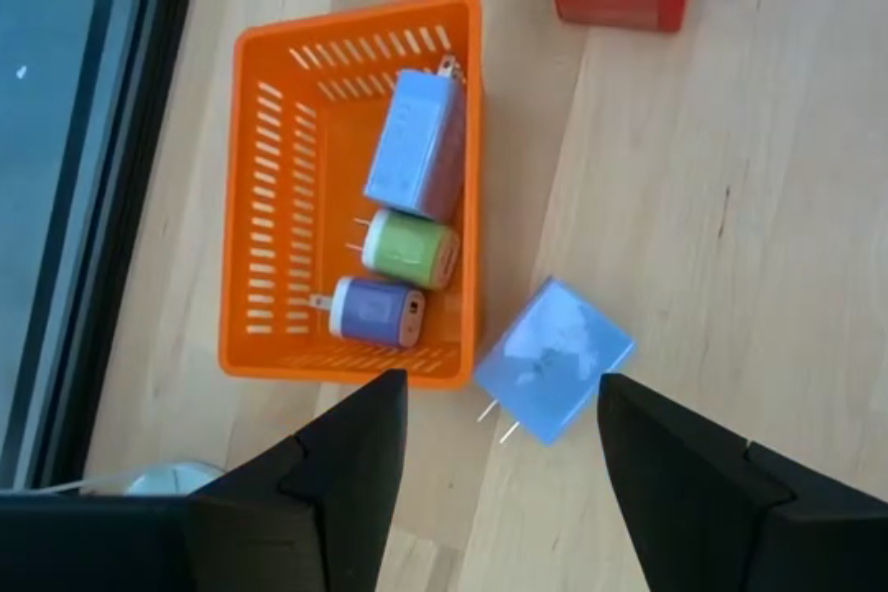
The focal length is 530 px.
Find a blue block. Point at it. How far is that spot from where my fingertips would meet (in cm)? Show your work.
Where the fingertips would meet: pixel (501, 394), depth ≈ 11.0 cm
Blue block: pixel (563, 346), depth ≈ 21.4 cm
Forward = object depth - fingertip depth = 21.4 - 11.0 = 10.4 cm
Right of the fingertips ≈ 3.5 cm
Down from the fingertips ≈ -0.1 cm
Straight-line distance = √(forward² + right² + down²) = √(10.4² + 3.5² + (-0.1)²) = 11.0 cm
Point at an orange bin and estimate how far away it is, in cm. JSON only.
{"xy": [318, 64], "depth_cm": 24.9}
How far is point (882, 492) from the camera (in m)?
0.201
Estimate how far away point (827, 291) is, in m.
0.211
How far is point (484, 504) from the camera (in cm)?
24.7
